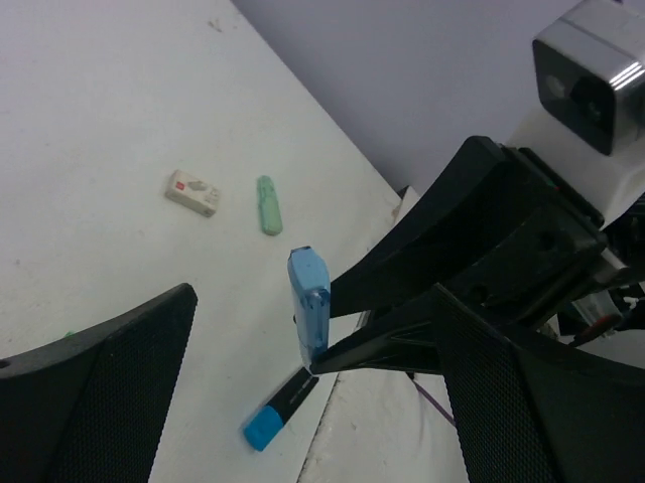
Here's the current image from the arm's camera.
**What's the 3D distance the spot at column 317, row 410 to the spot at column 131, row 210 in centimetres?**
~28.2 cm

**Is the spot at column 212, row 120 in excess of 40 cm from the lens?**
Yep

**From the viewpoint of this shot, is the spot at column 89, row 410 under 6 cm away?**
Nope

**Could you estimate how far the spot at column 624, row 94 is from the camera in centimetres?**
~12.0 cm

